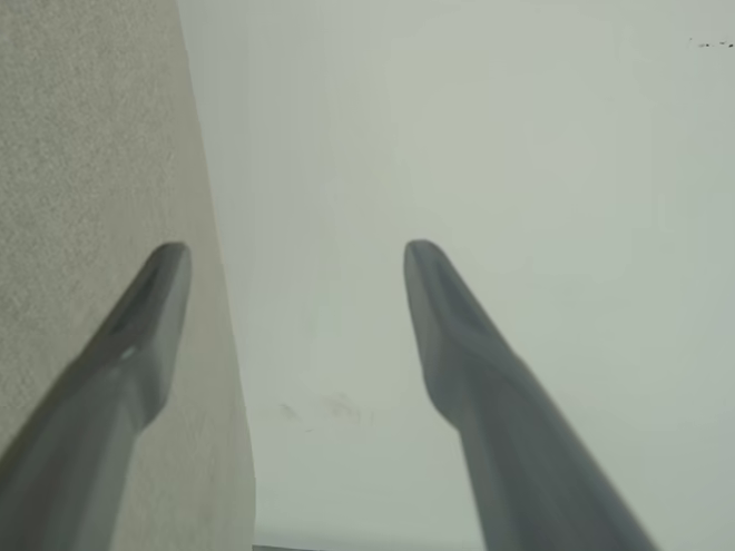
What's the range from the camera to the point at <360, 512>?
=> Approx. 119.5 centimetres
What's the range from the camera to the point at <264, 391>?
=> Approx. 94.9 centimetres
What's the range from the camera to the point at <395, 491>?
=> Approx. 113.5 centimetres
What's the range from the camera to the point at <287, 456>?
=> Approx. 107.4 centimetres
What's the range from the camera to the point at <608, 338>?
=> Approx. 84.8 centimetres
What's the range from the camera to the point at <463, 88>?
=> Approx. 60.5 centimetres
